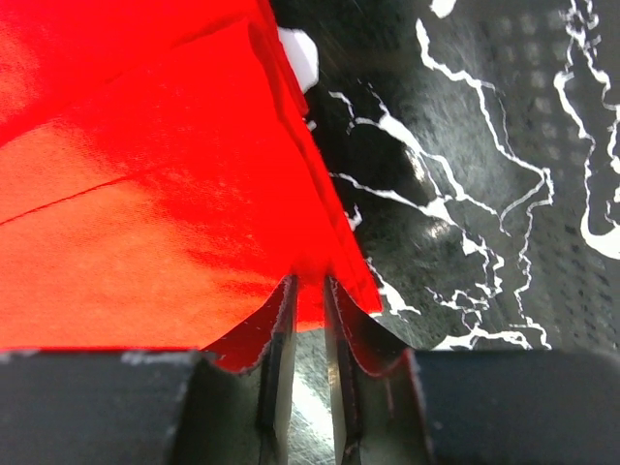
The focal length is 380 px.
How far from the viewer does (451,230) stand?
137 millimetres

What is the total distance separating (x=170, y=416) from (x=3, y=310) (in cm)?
19.3

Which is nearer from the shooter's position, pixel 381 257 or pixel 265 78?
pixel 265 78

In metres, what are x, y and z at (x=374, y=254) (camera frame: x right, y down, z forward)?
(0.023, 0.007, 0.145)

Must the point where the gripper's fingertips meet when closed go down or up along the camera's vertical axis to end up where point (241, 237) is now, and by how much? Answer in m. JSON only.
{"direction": "up", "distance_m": 0.019}

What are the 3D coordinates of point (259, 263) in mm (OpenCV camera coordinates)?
(-21, 10, 147)

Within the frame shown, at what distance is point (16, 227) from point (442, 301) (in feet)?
0.563

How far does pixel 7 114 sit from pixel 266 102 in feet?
0.284

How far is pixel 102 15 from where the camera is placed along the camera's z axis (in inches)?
4.21

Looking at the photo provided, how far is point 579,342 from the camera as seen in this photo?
15.8cm

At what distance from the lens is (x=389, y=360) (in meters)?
0.072

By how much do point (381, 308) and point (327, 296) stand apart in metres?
0.041

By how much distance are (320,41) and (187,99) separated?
0.044m

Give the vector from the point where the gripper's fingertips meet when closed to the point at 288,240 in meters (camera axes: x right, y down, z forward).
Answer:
(-0.008, -0.018, -0.009)

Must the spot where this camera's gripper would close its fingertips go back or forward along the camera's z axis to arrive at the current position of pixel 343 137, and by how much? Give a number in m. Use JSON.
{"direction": "back", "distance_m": 0.026}

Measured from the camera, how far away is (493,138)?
119 mm

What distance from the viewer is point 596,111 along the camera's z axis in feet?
0.369

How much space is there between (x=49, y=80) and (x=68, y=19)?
20 millimetres

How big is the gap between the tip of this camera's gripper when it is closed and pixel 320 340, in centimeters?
3.5

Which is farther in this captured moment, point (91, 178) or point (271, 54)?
point (91, 178)

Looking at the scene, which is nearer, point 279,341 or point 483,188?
point 279,341

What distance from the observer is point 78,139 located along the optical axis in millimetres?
126

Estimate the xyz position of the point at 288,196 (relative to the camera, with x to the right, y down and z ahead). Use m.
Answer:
(-0.009, -0.014, 0.131)

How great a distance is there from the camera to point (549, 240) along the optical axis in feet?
0.445

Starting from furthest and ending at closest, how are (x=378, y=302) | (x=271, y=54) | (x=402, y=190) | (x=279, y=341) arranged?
(x=378, y=302), (x=402, y=190), (x=271, y=54), (x=279, y=341)

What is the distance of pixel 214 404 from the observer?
4.2cm

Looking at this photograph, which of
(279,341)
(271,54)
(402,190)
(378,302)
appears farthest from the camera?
(378,302)
